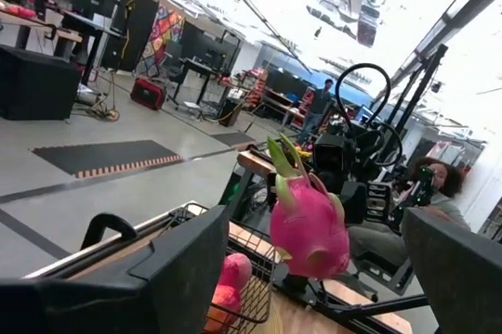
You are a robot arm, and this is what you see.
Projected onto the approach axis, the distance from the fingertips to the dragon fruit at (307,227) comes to 0.145 metres.
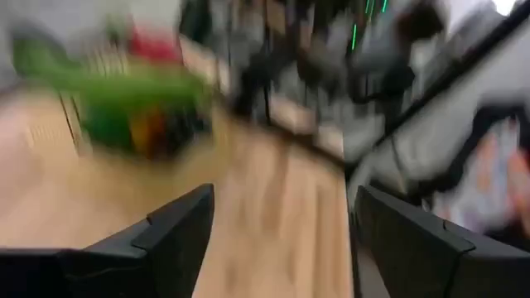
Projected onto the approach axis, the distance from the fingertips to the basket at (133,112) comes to 0.333 metres.
